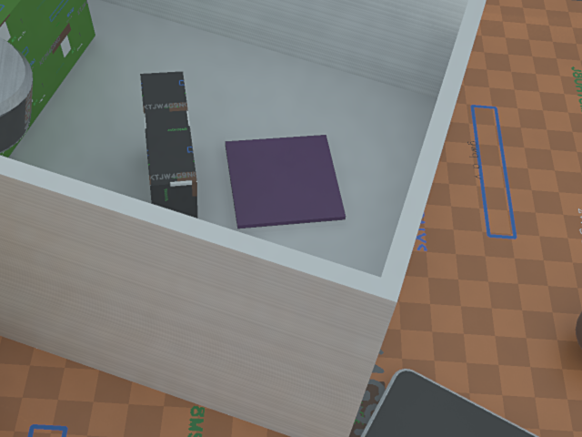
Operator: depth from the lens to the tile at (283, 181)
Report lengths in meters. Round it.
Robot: 0.58
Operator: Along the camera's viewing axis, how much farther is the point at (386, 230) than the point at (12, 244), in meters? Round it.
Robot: 0.16
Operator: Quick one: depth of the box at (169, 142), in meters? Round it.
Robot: 0.50
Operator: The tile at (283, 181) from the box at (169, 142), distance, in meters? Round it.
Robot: 0.10
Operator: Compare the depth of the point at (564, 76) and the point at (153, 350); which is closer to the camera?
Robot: point at (153, 350)
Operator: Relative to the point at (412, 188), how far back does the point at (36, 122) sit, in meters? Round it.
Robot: 0.22
